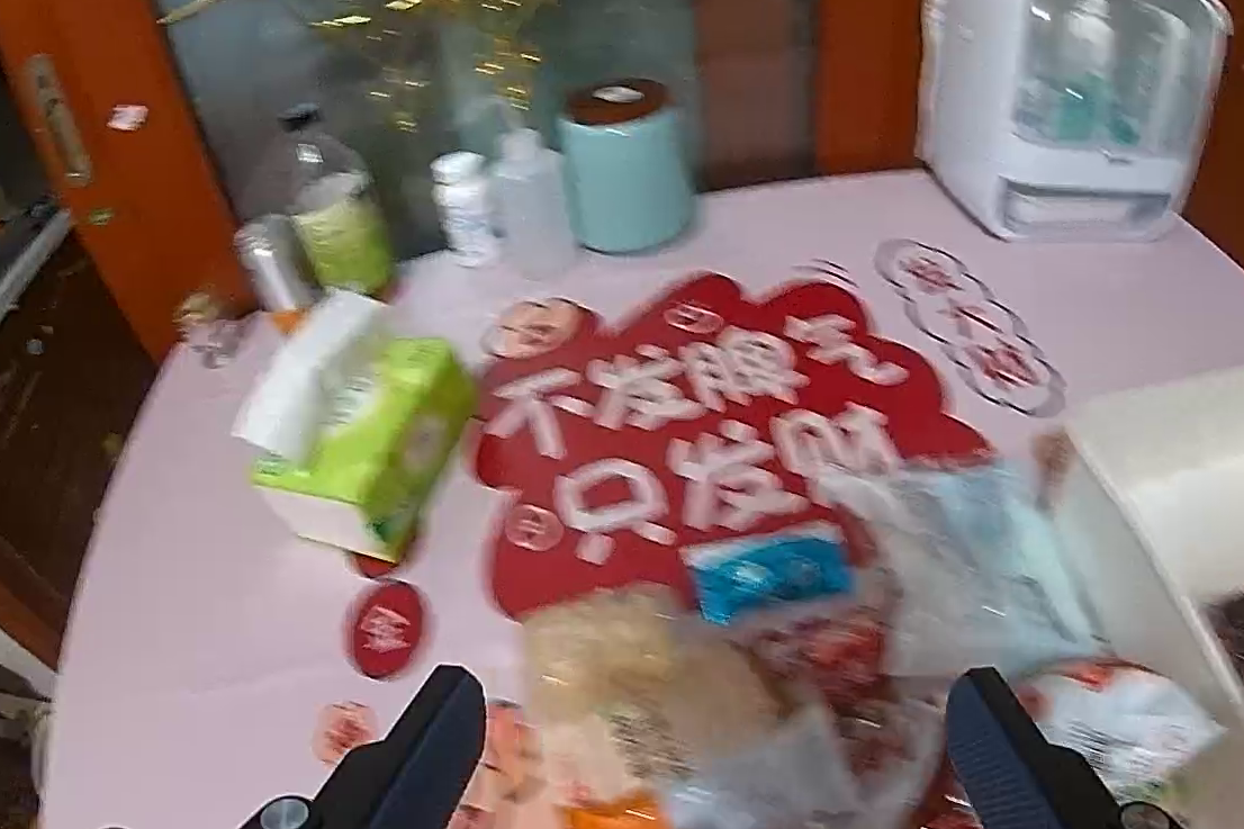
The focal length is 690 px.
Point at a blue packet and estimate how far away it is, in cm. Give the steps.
Location: (802, 562)
Opposite edges: (695, 590), (845, 549)
Span in pixels = √((845 − 695)² + (590 − 549)²) = 156 px
True span ≈ 8.2 cm
Depth = focal length × true span ÷ span in pixels = 690 × 8.2 ÷ 156 = 36.3 cm
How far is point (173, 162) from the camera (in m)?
0.442
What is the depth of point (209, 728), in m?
0.320
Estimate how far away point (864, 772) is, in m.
0.295
